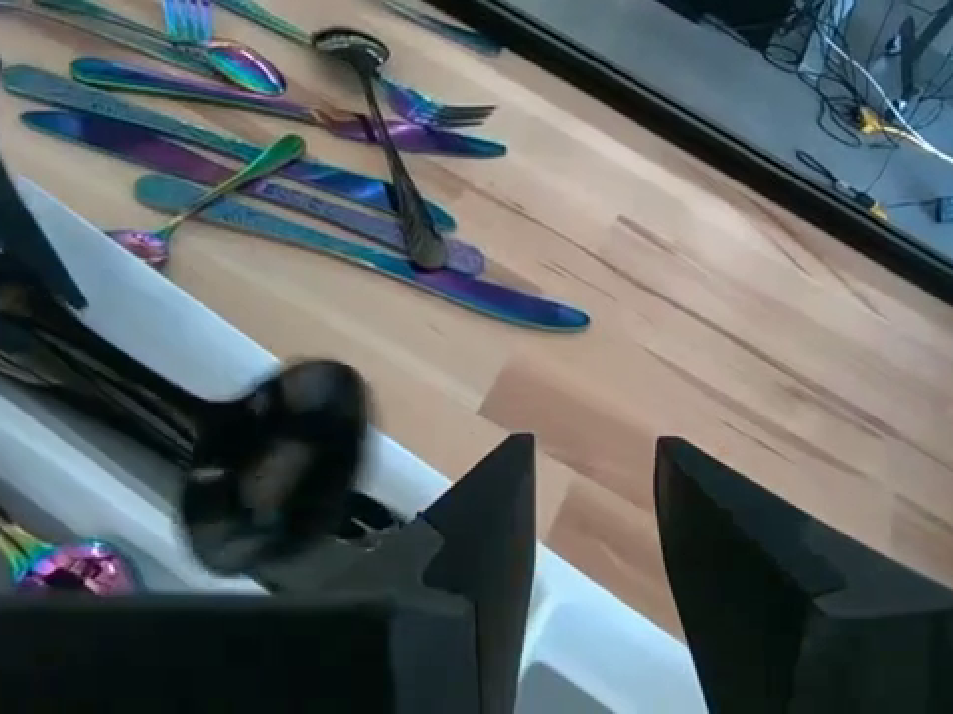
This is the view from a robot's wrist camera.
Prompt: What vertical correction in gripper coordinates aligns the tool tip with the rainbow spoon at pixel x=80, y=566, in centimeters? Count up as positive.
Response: -7.8

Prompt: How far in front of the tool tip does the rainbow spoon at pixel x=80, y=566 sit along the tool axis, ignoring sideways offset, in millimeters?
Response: 68

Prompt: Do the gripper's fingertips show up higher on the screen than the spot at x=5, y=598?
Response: yes

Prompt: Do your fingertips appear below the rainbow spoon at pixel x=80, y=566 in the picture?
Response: no

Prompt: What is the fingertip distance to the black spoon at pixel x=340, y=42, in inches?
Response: 14.9

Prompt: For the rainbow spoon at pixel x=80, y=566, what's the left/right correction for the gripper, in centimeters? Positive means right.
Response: -15.4

